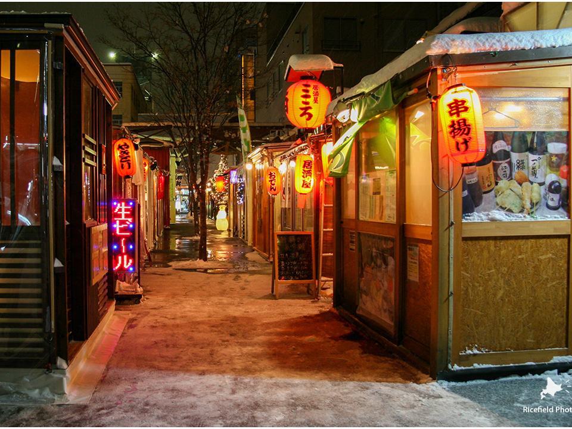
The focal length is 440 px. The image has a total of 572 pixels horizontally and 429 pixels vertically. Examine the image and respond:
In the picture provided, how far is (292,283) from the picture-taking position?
10079mm

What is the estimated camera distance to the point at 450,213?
202 inches

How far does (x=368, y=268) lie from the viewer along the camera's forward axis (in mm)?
7406

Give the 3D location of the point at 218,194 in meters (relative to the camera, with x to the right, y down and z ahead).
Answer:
(-5.17, -1.54, 33.66)

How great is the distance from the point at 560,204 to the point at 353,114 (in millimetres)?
3148

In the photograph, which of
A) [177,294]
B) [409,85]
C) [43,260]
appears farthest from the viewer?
[177,294]

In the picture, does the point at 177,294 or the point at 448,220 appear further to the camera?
the point at 177,294

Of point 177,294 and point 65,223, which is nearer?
point 65,223

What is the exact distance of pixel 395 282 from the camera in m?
6.29

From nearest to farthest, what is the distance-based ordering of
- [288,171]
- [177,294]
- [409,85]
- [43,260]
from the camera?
[43,260] < [409,85] < [177,294] < [288,171]

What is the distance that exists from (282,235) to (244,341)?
3579mm

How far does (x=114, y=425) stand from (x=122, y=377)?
48.4 inches

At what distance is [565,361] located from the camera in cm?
543

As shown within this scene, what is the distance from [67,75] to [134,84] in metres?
38.3

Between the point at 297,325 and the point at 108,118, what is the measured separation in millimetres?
5123

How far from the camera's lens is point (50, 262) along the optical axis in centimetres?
485

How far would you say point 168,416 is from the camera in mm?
4357

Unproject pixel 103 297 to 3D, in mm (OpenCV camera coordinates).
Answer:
(-3100, 1402, 7397)

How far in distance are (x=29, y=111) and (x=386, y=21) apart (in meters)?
23.3

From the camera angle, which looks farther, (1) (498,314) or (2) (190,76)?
(2) (190,76)

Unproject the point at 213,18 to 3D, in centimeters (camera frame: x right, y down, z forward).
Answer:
(-254, -682, 1521)

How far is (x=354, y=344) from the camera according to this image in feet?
22.4

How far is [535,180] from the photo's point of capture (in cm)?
540
